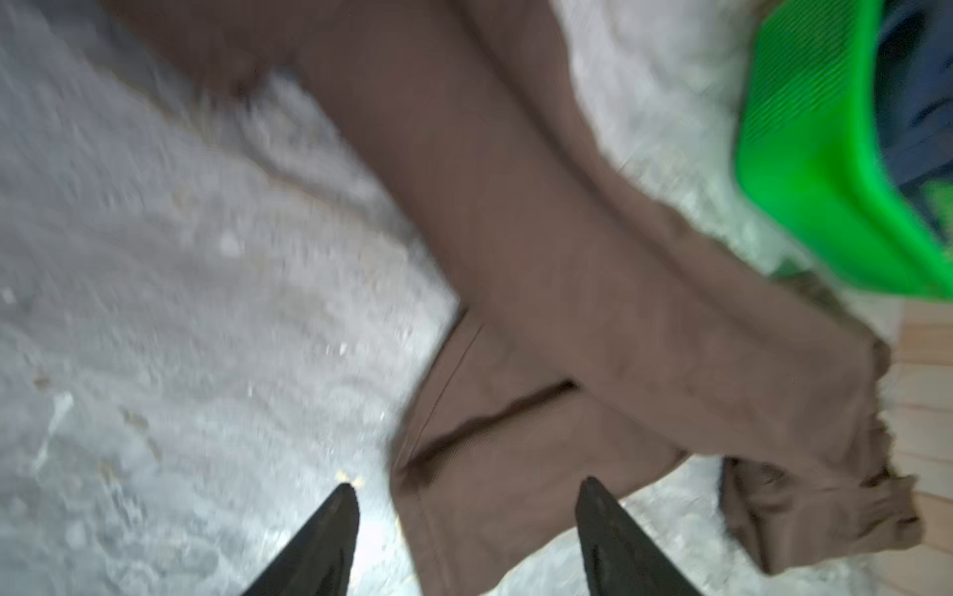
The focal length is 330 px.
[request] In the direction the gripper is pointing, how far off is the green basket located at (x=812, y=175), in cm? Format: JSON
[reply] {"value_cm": 22.5}
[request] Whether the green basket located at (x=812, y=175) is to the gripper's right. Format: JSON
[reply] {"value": true}
